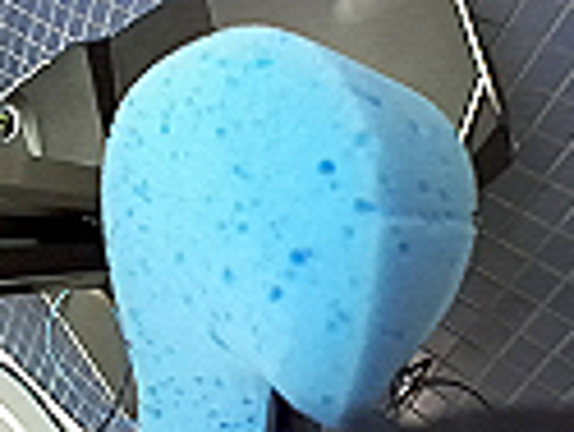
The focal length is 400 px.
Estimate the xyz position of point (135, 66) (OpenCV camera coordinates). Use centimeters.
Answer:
(-20.8, -20.6, 53.2)

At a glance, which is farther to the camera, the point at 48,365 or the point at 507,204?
the point at 48,365

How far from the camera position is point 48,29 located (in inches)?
34.46

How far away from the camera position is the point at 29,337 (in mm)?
1037

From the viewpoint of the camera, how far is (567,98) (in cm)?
60.5

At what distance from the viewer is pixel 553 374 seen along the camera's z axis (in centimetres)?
66.0

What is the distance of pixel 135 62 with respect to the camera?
534 mm

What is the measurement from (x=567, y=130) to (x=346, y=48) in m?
0.40

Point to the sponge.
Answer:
(287, 232)

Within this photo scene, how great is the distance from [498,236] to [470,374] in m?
0.23

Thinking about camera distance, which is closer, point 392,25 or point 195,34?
point 392,25

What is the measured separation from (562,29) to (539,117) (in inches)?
4.56

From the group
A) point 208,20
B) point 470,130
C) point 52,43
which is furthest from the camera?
point 52,43

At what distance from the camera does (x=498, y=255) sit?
65.9cm

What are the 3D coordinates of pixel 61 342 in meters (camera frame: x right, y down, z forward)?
(-0.596, 0.336, 0.995)

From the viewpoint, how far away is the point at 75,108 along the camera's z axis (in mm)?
521

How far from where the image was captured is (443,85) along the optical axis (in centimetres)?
37.0

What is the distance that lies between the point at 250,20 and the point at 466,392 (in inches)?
25.69
